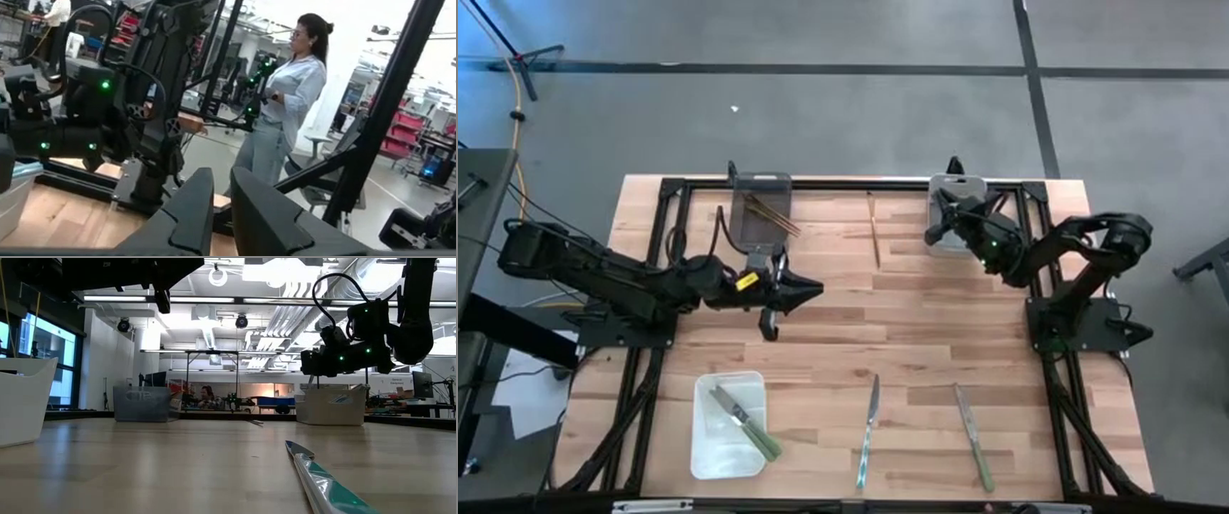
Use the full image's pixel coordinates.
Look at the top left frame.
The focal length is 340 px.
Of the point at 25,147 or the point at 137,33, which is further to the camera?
the point at 137,33

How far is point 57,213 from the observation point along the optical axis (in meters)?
0.52

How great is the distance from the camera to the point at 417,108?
4.73 metres

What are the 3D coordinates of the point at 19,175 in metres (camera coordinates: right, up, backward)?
(-0.282, -0.065, -0.426)

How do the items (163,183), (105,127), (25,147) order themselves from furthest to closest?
(163,183) > (105,127) > (25,147)

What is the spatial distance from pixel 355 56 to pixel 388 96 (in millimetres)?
4027

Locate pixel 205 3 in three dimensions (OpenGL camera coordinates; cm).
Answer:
(-3.7, 19.2, -51.1)

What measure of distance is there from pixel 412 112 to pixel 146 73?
5002mm

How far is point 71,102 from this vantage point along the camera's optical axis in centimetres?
39.4

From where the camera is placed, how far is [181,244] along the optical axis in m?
0.06

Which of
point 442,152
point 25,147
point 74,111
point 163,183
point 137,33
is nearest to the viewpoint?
point 25,147

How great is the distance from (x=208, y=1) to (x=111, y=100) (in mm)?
221

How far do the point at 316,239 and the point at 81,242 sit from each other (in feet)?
1.61

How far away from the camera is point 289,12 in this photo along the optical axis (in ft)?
14.62

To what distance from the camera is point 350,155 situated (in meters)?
0.64

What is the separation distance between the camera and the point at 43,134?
14.91 inches

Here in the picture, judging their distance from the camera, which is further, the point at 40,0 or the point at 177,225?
the point at 40,0

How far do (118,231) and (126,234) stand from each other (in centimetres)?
1.4

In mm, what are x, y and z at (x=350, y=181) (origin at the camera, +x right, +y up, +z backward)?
(225, -100, -646)

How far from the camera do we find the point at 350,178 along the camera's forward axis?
64.5 centimetres

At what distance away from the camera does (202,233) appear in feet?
0.21

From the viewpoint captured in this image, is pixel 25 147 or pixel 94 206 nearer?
pixel 25 147

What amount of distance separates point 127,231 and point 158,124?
18.6cm
